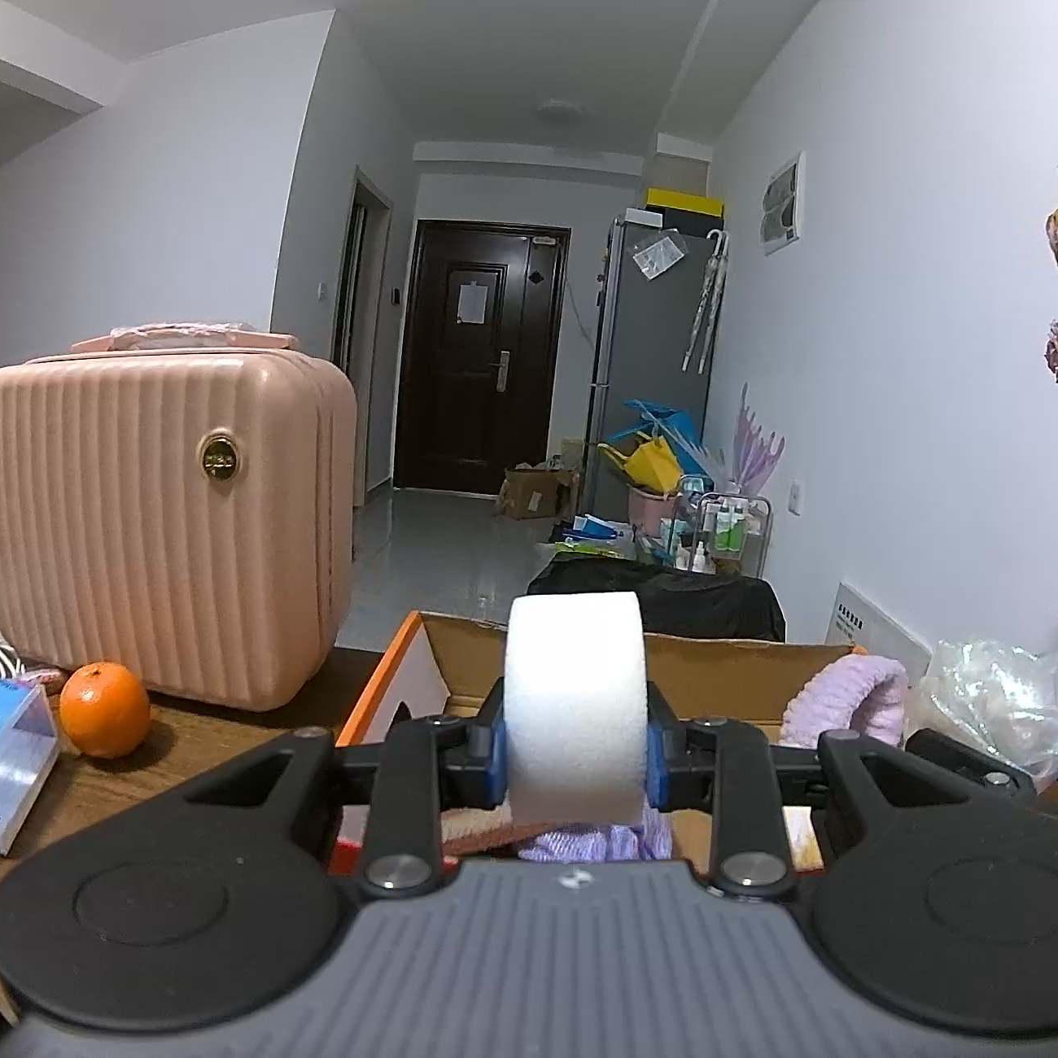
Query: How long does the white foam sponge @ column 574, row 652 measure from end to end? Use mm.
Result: about 51 mm
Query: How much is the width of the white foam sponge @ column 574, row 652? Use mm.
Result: about 29 mm
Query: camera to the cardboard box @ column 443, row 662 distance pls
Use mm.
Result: about 416 mm
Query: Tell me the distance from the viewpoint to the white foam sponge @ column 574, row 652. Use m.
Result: about 0.126 m
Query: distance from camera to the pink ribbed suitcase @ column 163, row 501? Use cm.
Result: about 30.6 cm
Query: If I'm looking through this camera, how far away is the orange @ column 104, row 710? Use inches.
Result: about 10.5 in
